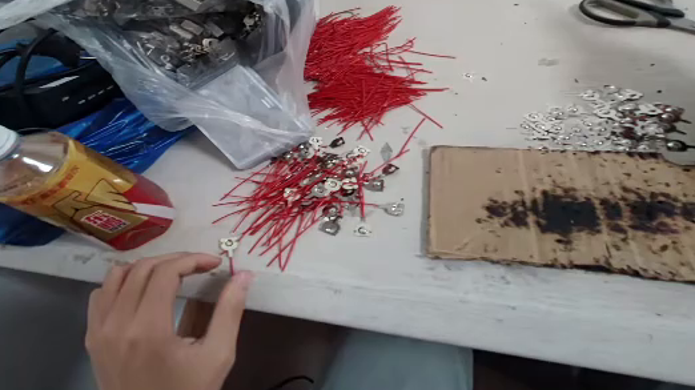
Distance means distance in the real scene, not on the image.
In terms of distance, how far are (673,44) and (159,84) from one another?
447mm

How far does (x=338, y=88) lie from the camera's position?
0.409 m

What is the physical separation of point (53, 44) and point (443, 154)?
36.3 centimetres

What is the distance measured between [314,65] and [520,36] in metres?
0.208

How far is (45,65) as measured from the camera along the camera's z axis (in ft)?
1.113

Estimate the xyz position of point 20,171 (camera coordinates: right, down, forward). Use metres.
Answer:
(-0.194, -0.016, 0.234)

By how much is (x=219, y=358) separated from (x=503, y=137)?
0.285 meters

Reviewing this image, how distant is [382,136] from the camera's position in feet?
1.255

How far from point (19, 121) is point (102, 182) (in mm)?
127

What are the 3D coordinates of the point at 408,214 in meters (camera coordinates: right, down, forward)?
(0.043, 0.015, 0.346)

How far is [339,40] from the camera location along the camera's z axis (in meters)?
0.443

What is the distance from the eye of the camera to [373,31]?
0.448 metres

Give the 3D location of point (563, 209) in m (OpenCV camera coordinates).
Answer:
(0.143, 0.007, 0.327)

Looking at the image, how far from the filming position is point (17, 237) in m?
0.362

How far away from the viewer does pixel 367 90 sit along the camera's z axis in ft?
1.322

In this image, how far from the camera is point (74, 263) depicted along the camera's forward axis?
380 millimetres

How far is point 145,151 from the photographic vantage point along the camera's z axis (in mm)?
386
